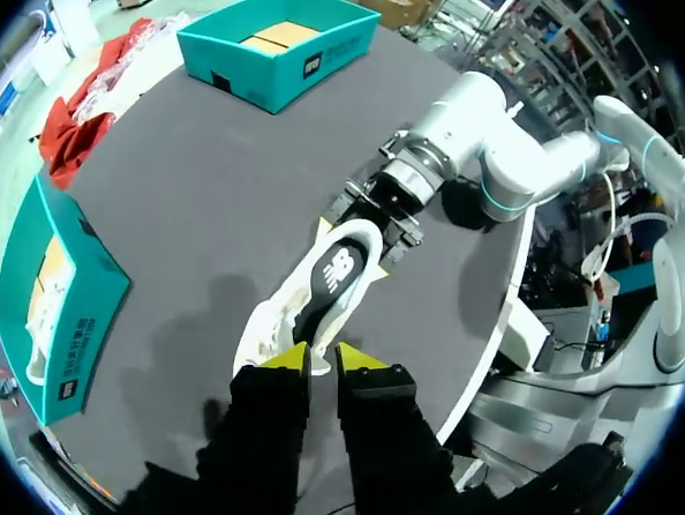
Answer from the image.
| camera depth of the surface at (183, 89) (millimeters) | 370 |
| depth difference (the surface at (400, 126) farther than the surface at (409, 189)) (millimeters) | 201 |
| the surface at (125, 277) / the surface at (409, 189) distance (millimeters) | 445 |
| the surface at (125, 277) distance to camera (millimeters) | 281 |
| depth reading for the surface at (172, 396) (millimeters) | 278 |
| depth to the surface at (419, 249) (millimeters) | 415 |
